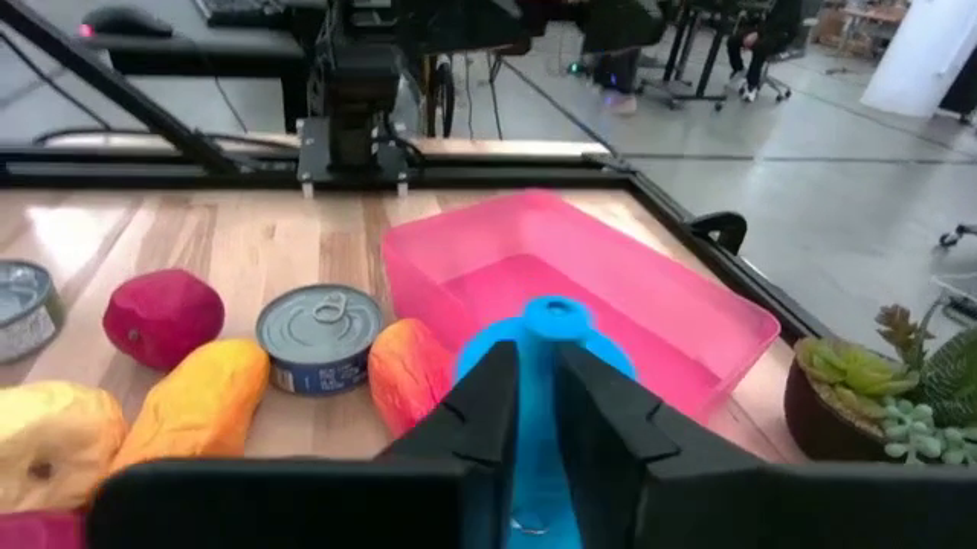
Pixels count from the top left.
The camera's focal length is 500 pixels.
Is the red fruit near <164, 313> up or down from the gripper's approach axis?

Down

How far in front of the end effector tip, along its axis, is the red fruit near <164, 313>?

0.184 metres

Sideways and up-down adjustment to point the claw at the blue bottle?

Right 0.004 metres, up 0.009 metres

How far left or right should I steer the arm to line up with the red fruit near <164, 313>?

Left 0.214 metres

